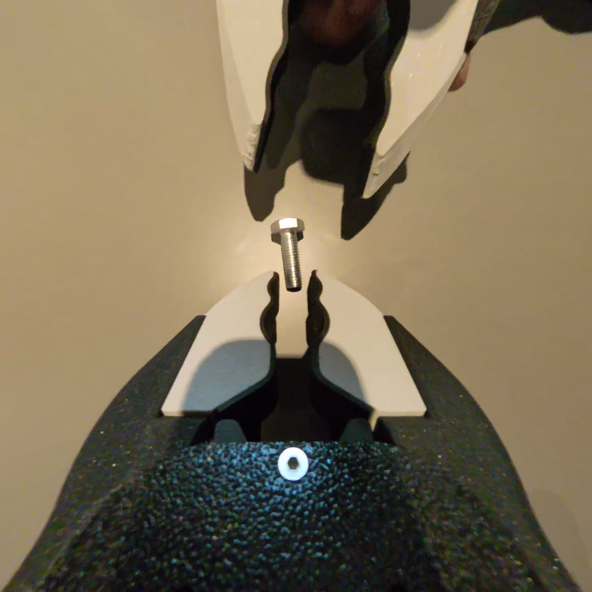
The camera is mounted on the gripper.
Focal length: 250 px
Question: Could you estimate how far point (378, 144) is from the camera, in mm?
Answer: 98

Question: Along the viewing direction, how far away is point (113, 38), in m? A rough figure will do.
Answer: 0.15

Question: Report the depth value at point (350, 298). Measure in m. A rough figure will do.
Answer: 0.11

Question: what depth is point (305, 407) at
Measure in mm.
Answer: 140

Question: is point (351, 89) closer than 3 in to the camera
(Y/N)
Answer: N

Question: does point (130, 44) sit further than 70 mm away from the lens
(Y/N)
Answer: Y

